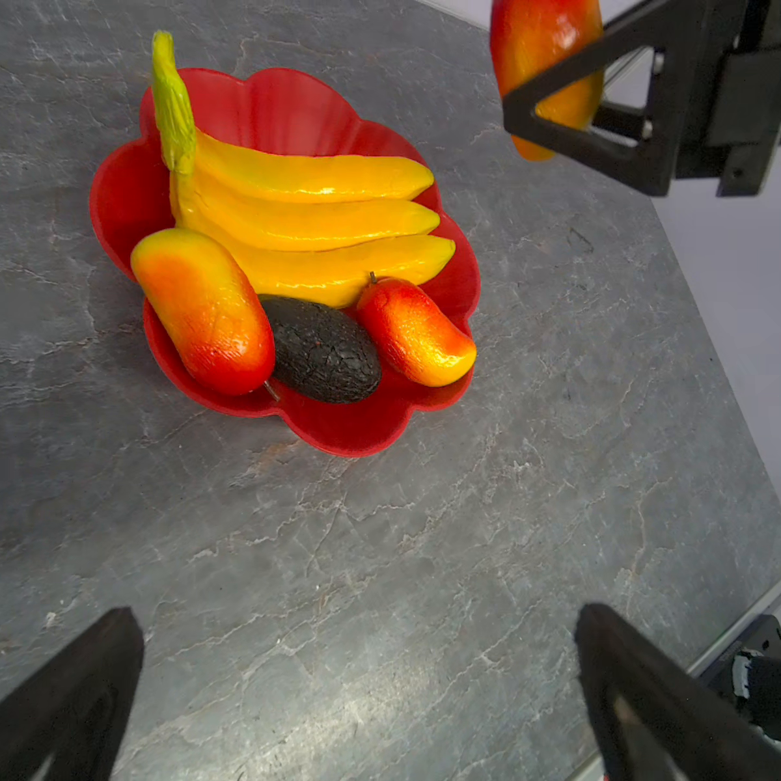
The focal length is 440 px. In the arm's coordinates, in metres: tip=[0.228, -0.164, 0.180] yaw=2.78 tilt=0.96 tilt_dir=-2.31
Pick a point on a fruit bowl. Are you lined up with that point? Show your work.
Fruit bowl: pixel (291, 114)
Spot straight below the gripper: (194, 606)
Error right in the picture ≈ 0.022 m
Error up in the picture ≈ 0.306 m
Picture right, in the arm's axes = (cos(yaw), sin(yaw)) = (cos(2.78), sin(2.78)) = (-0.935, 0.354)
Picture up, in the arm's axes = (-sin(yaw), cos(yaw)) = (-0.354, -0.935)
Move = error right · picture right + error up · picture up = 0.022 · (-0.935, 0.354) + 0.306 · (-0.354, -0.935) = (-0.129, -0.278) m
Goal = tip + move = (0.228, -0.164) + (-0.129, -0.278) = (0.099, -0.442) m
Length of the move = √((-0.129)² + (-0.278)²) = 0.306 m
Lined up (within 0.02 m)? 0.306 ≥ 0.02, so no
